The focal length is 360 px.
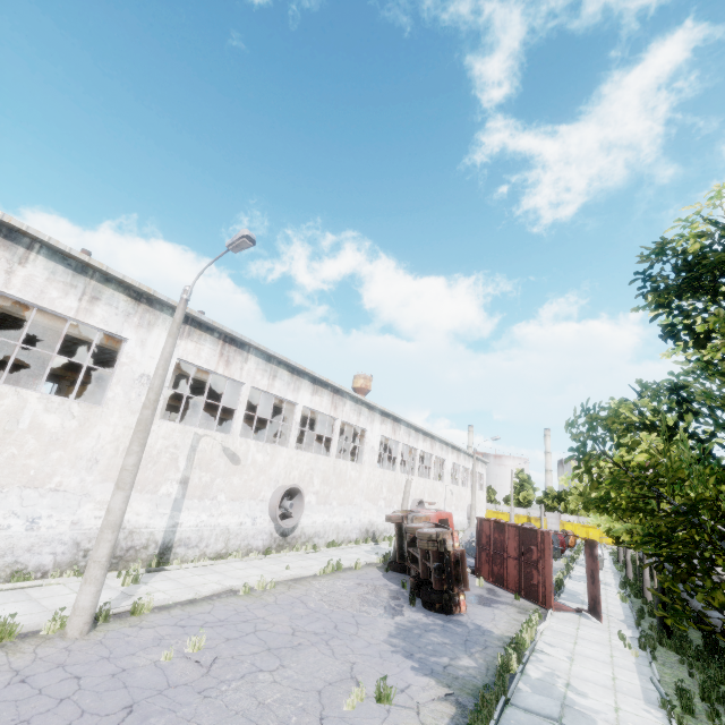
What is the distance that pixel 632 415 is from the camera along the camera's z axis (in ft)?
53.7

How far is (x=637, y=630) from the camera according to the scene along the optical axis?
574 inches

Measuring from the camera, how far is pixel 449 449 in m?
43.1

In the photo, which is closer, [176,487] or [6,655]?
[6,655]

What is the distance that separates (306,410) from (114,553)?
14.6 m

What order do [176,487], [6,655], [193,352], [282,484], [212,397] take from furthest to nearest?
[212,397] > [282,484] > [193,352] > [176,487] > [6,655]

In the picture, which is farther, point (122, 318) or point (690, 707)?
point (122, 318)

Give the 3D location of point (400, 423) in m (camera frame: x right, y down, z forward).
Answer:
(3.41, 5.44, 32.56)

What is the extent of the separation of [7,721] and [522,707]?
366 inches

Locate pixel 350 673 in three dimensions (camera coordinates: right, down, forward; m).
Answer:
(-0.27, 7.04, 8.20)

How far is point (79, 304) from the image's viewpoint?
1239 cm

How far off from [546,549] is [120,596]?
1648 centimetres

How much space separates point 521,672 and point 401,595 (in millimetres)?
6185

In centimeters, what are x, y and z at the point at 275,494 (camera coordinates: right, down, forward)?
(-457, 696, 1912)

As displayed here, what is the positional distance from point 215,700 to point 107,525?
15.4 ft

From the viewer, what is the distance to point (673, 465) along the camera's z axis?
4.68 metres

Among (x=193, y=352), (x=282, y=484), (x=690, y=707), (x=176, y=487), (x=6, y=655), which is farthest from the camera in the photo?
(x=282, y=484)

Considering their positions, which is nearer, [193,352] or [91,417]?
[91,417]

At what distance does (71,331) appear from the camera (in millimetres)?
14570

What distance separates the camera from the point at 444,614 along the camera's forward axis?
1308cm

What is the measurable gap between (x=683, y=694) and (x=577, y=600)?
393 inches

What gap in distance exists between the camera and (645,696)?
9.11 meters

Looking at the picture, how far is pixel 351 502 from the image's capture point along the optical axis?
2542cm
